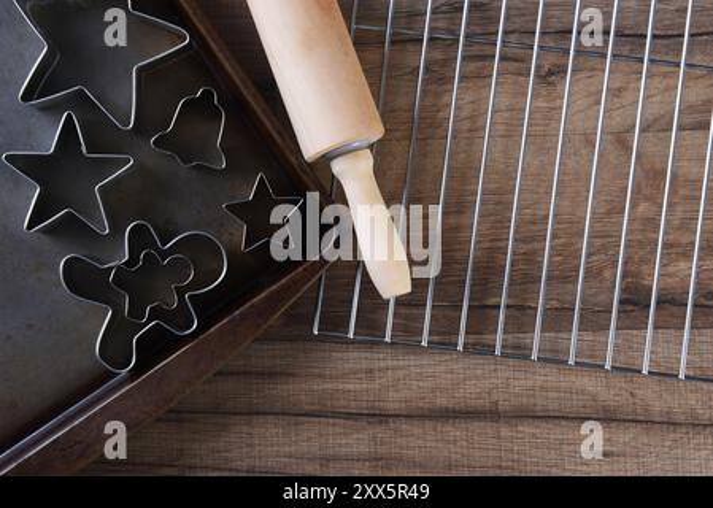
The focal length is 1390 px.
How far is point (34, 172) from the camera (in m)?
0.71
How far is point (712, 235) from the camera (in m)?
0.78
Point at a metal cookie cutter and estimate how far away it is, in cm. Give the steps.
Location: (156, 316)
Edge pixels: (97, 338), (223, 248)
Apparent span = √((223 - 97)² + (338 - 248)²) = 155 px
True span ≈ 8.0 cm
Depth = focal length × true span / apparent span = 1390 × 8.0 / 155 = 71.7 cm
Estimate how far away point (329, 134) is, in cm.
69.2
